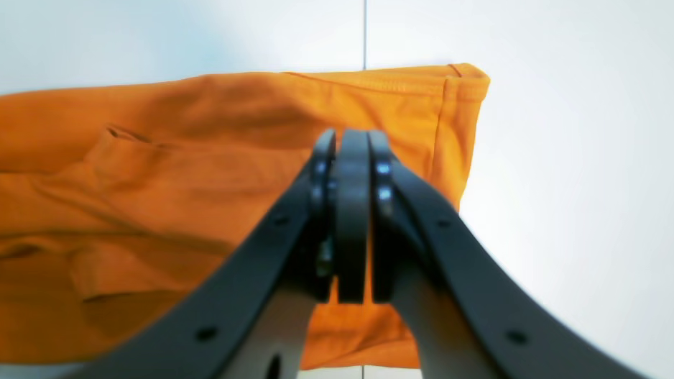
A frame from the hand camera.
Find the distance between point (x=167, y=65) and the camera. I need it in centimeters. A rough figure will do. 21 cm.
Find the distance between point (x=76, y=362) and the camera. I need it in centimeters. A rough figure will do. 22 cm.
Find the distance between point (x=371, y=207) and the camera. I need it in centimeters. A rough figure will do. 9 cm.
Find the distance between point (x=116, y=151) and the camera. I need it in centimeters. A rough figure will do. 21 cm.
